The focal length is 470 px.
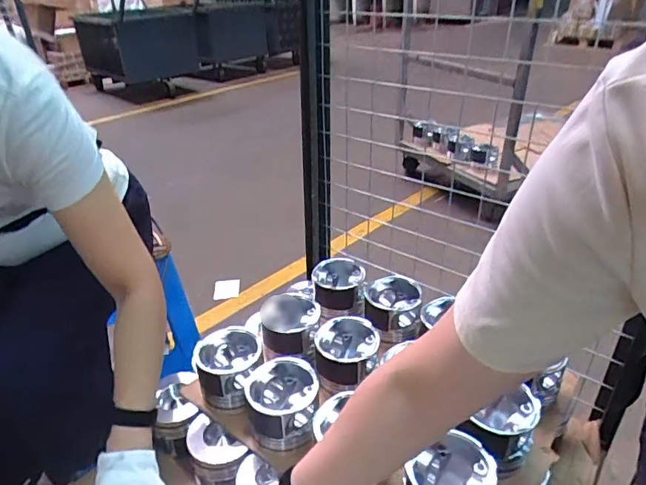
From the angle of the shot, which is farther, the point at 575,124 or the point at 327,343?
the point at 327,343

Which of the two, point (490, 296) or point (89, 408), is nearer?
point (490, 296)

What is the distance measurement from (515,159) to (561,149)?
5.117 feet

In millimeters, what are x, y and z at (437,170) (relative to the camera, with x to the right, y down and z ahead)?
(507, -320, 2061)

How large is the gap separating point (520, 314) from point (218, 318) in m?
1.265

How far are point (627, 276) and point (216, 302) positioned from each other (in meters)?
1.439

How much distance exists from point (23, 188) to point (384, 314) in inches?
23.82

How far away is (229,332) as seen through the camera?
831mm

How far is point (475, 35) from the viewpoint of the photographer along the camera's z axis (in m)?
0.667

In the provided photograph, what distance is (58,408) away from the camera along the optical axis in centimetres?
70.0

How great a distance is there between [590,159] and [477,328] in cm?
14.0

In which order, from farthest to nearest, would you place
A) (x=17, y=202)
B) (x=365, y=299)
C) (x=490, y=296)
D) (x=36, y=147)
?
(x=365, y=299), (x=17, y=202), (x=36, y=147), (x=490, y=296)

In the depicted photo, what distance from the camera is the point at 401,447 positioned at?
0.451 meters

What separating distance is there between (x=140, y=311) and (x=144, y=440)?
0.179m

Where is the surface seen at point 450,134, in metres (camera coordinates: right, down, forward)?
(0.513, -0.433, 1.869)

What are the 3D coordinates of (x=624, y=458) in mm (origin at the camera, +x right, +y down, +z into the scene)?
(617, 441, 951)

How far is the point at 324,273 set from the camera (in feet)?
3.255

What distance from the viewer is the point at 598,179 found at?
0.229m

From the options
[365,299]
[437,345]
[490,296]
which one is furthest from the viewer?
[365,299]

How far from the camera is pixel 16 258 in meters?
0.721

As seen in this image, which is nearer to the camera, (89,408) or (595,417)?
(89,408)

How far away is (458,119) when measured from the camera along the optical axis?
6.037ft

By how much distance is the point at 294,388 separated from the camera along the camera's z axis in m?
0.766
